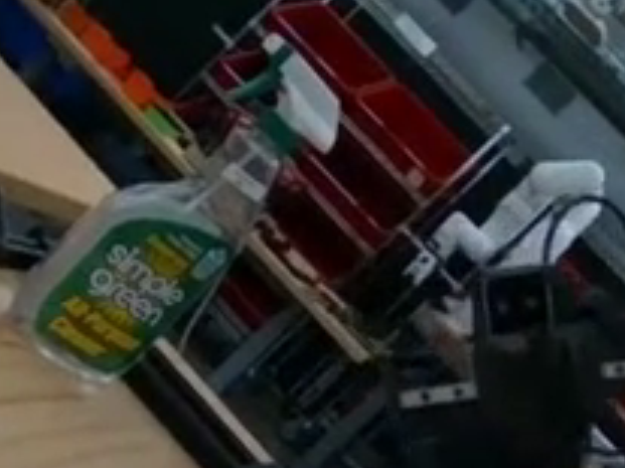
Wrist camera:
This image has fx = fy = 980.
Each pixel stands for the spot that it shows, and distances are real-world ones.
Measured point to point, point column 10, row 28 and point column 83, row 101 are 34 centimeters apart.
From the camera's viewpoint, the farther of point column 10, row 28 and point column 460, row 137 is point column 460, row 137.
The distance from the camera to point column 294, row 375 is 369 centimeters.
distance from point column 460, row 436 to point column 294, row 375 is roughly 300 centimeters
